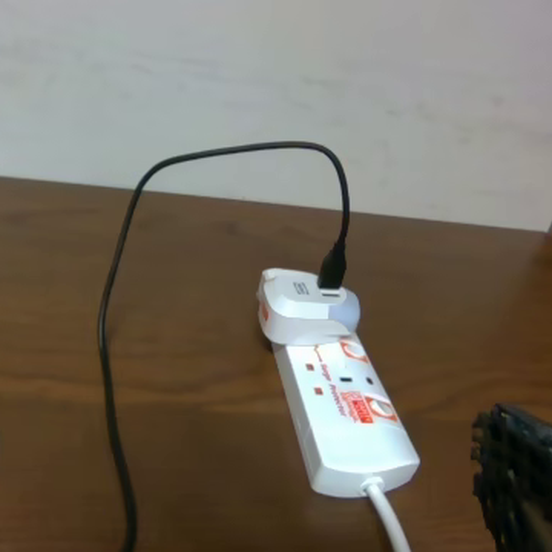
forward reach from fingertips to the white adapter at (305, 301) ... 22.7cm.
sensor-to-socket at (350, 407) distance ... 30.1cm.
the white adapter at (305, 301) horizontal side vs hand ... Right.
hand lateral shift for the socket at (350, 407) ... Right 7.7cm.
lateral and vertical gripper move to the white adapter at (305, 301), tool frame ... Right 5.6cm / down 8.6cm.
